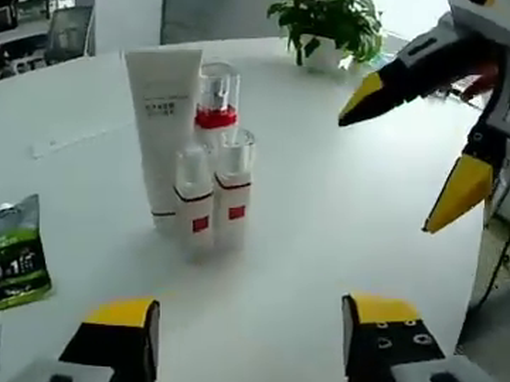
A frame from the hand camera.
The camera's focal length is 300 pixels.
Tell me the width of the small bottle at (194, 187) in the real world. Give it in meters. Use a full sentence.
The span of the small bottle at (194, 187) from edge to edge is 0.029 m.

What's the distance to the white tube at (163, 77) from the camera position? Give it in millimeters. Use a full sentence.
From the lens, the white tube at (163, 77) is about 213 mm away.

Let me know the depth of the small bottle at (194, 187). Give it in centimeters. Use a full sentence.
The estimated depth of the small bottle at (194, 187) from the camera is 22.9 cm.

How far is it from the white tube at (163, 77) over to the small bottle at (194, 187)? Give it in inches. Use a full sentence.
The vector from the white tube at (163, 77) to the small bottle at (194, 187) has a length of 3.5 in.

